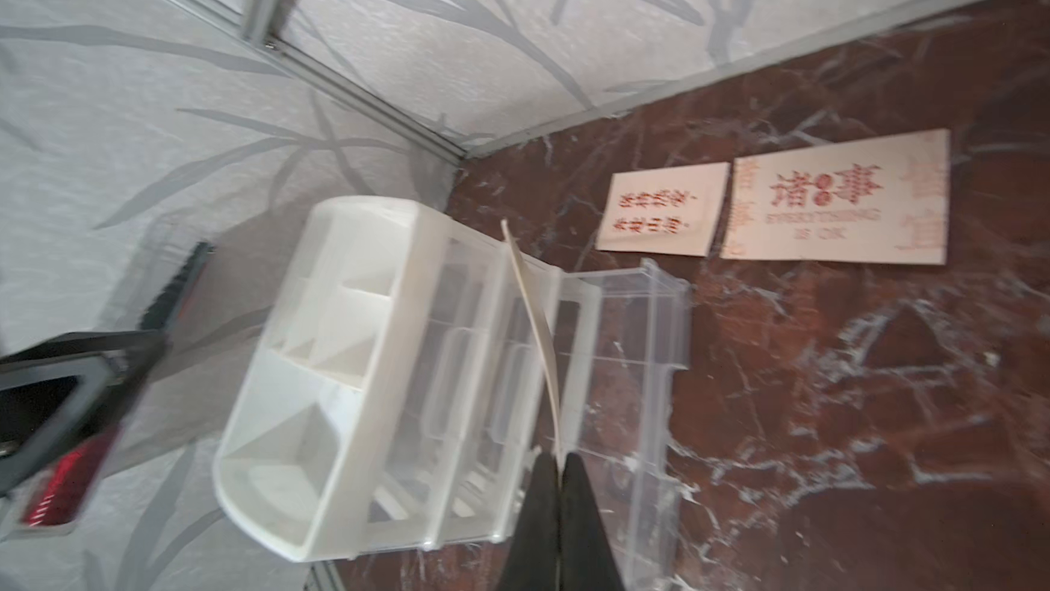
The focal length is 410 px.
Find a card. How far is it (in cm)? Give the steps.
Pixel: (851, 200)
Endpoints: (834, 260), (837, 144)
Span in pixels = √((837 − 834)² + (260 − 144)²) = 116 px
Physical span ≈ 9.1 cm
Distance from the camera = focal length × physical span / span in pixels = 410 × 9.1 / 116 = 32.2 cm
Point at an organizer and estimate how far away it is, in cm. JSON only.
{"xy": [382, 434], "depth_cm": 28.3}
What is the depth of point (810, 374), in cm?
29.2
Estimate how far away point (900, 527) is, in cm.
23.6
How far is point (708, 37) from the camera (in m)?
0.439
